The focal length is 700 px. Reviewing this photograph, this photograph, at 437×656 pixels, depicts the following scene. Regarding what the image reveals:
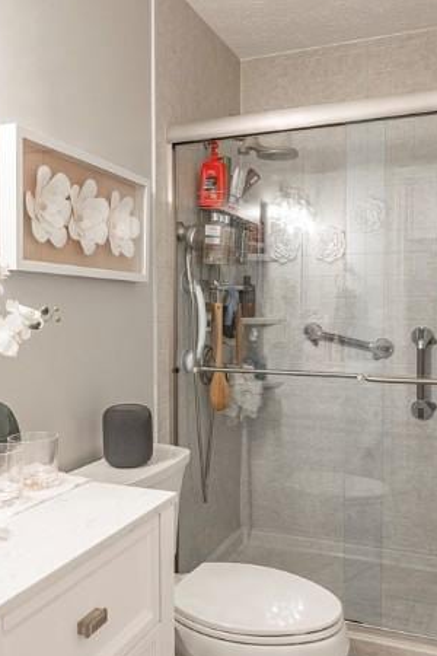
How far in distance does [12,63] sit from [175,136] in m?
0.85

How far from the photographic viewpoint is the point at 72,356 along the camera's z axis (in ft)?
6.00

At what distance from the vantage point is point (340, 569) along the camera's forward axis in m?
2.45

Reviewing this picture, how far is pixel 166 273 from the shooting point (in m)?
2.41

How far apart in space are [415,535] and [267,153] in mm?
1392

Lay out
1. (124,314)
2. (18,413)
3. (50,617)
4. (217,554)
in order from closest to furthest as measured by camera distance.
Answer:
(50,617) → (18,413) → (124,314) → (217,554)

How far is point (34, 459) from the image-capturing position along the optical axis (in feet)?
4.11

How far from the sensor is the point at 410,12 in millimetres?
2693

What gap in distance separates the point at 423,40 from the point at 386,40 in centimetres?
14

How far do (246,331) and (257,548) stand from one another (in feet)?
2.62

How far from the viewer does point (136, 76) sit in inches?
86.6

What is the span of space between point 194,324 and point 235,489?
62 centimetres

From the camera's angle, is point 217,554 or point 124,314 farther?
point 217,554

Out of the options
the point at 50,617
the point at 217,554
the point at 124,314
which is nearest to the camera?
the point at 50,617

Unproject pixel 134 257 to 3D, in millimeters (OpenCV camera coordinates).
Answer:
(-251, -207, 2104)

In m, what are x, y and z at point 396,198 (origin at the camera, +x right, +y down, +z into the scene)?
(0.58, -0.41, 2.38)

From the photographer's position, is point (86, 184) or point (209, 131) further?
point (209, 131)

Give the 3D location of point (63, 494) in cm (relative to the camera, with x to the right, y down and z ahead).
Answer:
(-28, 30, 121)

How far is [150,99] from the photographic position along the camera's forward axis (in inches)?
90.6

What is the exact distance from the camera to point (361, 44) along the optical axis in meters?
2.94

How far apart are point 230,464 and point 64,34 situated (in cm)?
150

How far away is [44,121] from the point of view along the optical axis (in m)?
1.72

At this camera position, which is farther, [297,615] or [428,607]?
[428,607]
